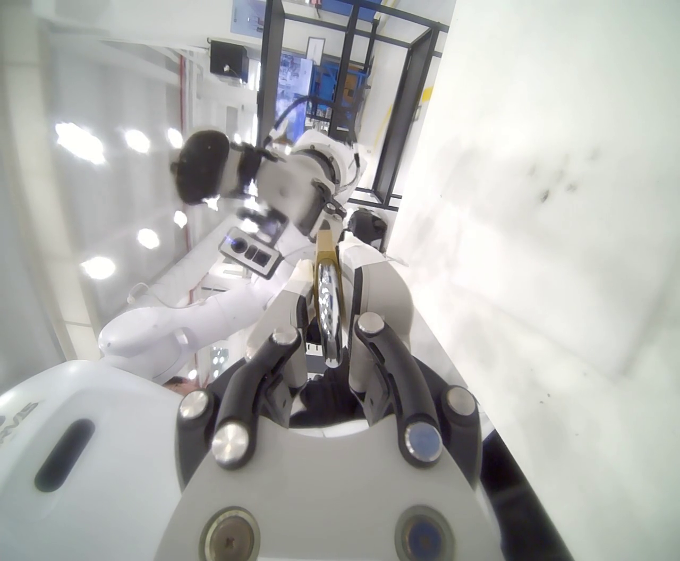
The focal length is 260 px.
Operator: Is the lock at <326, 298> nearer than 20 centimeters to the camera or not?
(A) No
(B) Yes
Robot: (B)
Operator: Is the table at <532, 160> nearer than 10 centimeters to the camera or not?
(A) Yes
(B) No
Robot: (B)
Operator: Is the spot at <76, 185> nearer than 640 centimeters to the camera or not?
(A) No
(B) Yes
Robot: (B)
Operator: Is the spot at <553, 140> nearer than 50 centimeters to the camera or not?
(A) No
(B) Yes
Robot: (B)
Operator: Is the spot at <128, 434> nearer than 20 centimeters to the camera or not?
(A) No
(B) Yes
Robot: (A)
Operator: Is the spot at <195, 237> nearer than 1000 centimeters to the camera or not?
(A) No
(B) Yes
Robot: (B)
